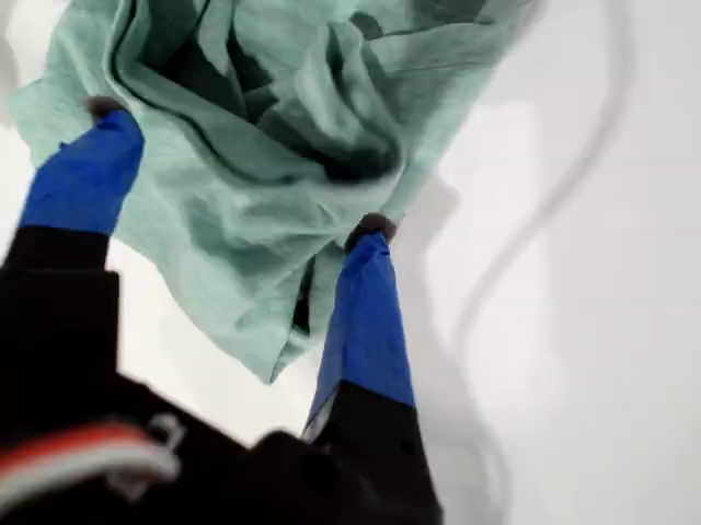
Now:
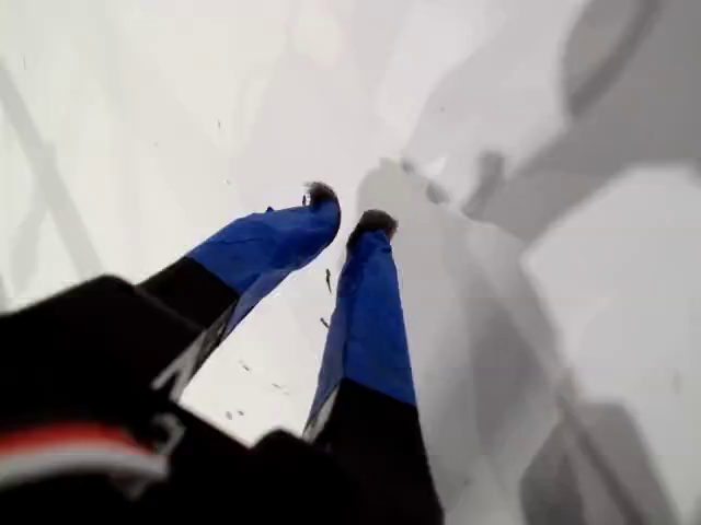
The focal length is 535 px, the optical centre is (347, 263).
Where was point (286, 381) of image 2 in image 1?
out of view
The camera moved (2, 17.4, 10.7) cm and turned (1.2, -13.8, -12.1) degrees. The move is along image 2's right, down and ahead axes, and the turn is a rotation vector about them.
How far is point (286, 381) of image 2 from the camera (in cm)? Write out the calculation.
Match in image 1: out of view, so can't triangulate
Estimated depth ≈ 22.4 cm
